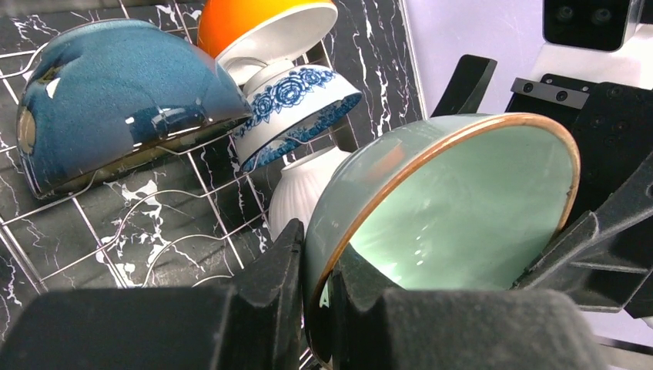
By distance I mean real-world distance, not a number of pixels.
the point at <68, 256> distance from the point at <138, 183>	7.3 centimeters
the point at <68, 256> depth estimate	24.1 centimeters
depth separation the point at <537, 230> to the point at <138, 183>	13.0 centimeters
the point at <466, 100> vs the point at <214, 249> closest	the point at <466, 100>
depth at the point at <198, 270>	30.6 centimeters
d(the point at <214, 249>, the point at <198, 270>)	2.4 centimeters
